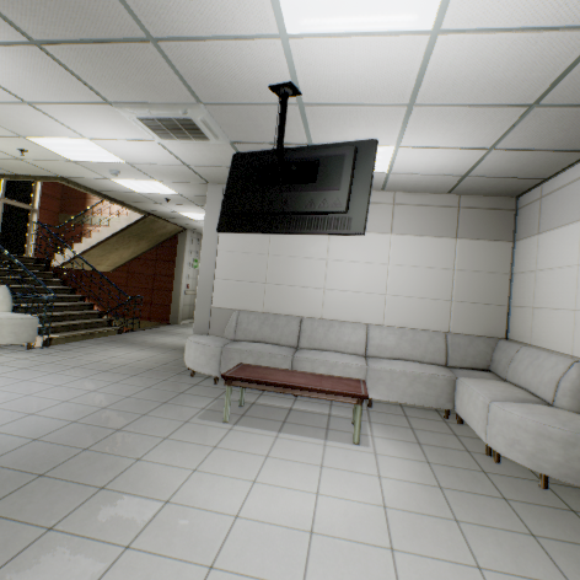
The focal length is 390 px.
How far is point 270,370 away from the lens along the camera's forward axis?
4.88m

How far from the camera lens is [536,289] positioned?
538cm

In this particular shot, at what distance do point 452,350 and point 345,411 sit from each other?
6.49ft

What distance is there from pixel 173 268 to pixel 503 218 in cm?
1020

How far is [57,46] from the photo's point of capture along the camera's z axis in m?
2.98

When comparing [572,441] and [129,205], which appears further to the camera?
[129,205]

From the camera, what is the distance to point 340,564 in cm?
233

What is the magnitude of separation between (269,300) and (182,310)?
7712 millimetres

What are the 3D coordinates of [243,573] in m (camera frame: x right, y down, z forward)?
(-0.25, 1.52, 2.17)

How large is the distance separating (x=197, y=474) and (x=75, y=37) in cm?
352

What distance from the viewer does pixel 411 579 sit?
2.29 metres

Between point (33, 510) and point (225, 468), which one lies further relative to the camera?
point (225, 468)

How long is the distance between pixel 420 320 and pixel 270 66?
459 cm

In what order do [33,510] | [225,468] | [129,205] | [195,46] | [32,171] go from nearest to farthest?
[33,510]
[195,46]
[225,468]
[32,171]
[129,205]

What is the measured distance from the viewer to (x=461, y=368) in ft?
19.9

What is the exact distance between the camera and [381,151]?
470cm

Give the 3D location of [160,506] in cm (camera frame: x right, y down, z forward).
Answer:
(-88, 146, 268)

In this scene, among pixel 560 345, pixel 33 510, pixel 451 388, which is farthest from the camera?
pixel 451 388

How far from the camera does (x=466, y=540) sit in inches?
107

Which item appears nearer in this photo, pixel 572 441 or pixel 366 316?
pixel 572 441

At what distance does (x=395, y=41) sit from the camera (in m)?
2.64

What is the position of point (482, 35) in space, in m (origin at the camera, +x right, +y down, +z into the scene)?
(1.24, -1.65, 2.52)

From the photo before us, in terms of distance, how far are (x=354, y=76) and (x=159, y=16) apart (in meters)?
1.52
